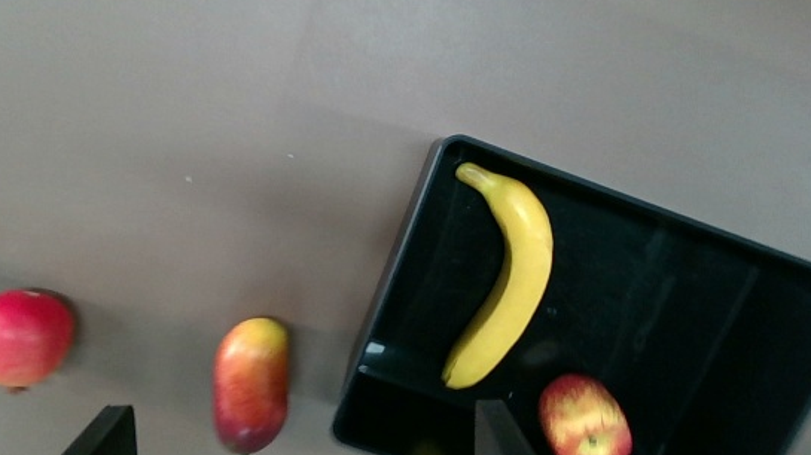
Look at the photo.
Input: Which half of the photo would a careless crop have to discard to lose the apple, left or right?
Output: right
Input: Quick one, camera's view: which side of the mango is closer to the gripper, left or right?
Output: right
Input: If you cut the photo in half but wanted to keep the mango, which half would you keep, right or left?
Output: left
Input: If this photo were cropped to just its left half, would most of the apple survive the crop?
Output: no
Input: The red pomegranate should sit in the middle of the final image. Adding canvas is not allowed, only trimming: which side, left or right?
Output: right
Input: If a robot correctly reported which side of the red pomegranate the banana is on, what did it report, left or right?
Output: right
